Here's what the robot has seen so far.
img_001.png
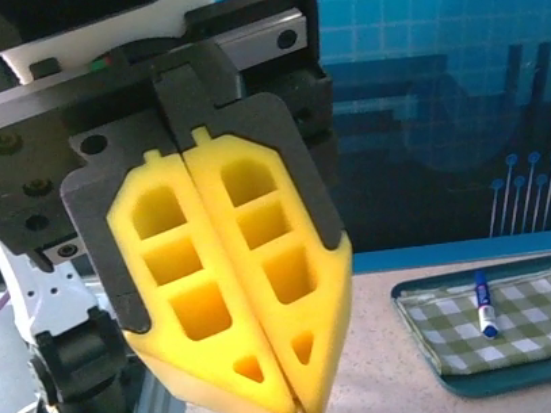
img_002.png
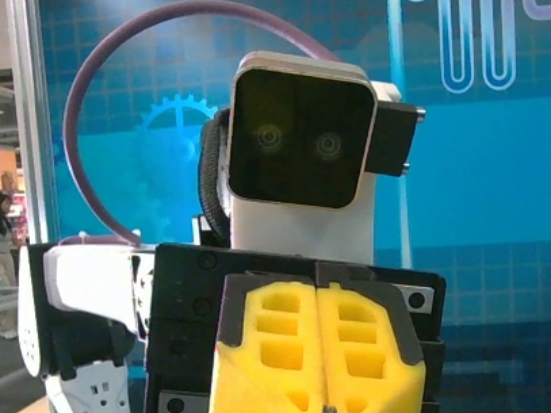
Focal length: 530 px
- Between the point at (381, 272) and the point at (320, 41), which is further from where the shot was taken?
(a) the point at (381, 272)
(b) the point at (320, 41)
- b
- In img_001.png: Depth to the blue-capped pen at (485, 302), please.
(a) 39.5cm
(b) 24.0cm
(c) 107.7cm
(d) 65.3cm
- d
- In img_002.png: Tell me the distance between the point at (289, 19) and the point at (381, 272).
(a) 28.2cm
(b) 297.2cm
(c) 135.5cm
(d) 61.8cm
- d
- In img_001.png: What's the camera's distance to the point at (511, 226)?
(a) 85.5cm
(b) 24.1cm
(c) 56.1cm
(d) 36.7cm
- a
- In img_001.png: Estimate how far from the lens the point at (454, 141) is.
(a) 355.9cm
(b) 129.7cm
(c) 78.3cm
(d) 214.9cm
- c
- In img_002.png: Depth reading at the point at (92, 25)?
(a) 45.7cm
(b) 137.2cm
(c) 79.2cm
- c
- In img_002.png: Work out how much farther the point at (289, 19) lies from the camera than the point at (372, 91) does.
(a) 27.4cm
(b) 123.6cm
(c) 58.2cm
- c
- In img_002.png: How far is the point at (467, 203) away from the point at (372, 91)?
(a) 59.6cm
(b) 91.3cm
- a
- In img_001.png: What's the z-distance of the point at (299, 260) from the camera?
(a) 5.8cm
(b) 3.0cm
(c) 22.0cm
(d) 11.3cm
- d
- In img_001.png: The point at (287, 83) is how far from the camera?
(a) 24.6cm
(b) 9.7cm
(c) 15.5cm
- c
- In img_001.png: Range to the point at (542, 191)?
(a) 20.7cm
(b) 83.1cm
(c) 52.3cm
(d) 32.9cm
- b
